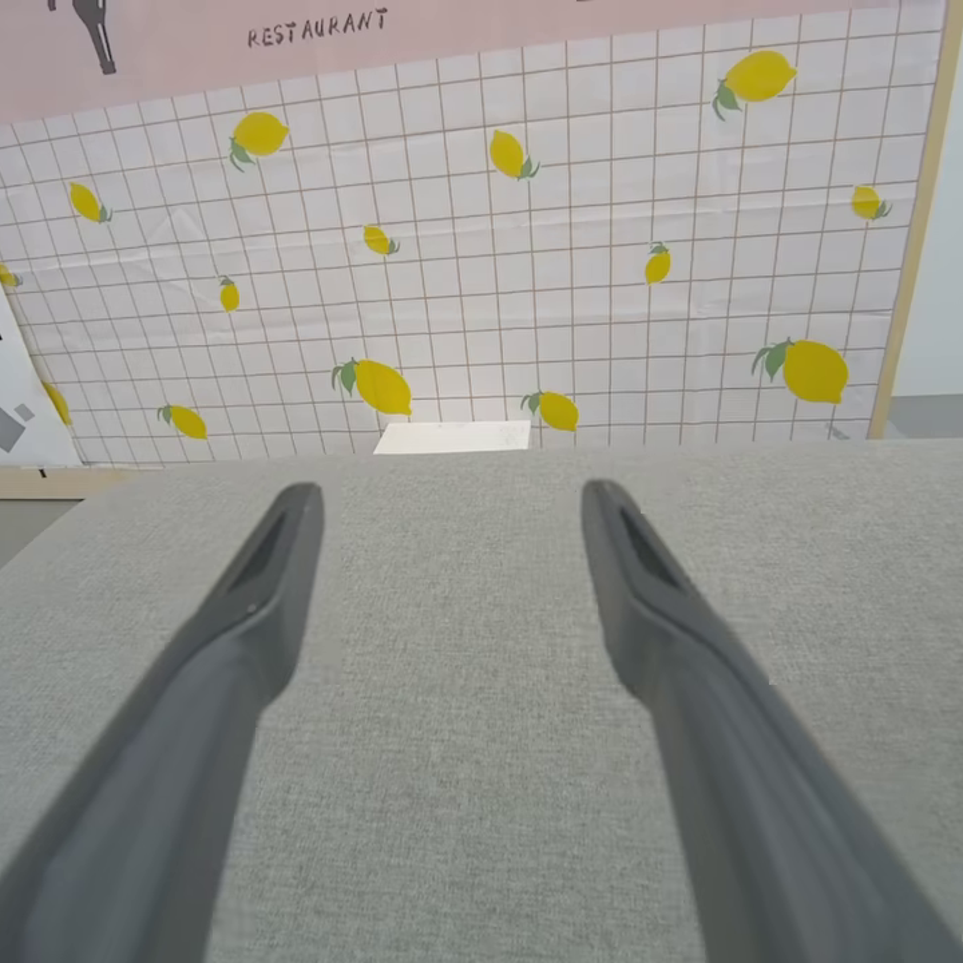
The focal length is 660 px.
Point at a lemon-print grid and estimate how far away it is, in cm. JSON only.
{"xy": [507, 309], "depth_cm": 90.7}
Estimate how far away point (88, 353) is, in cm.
107.0
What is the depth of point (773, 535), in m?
0.323
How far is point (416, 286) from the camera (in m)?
0.912
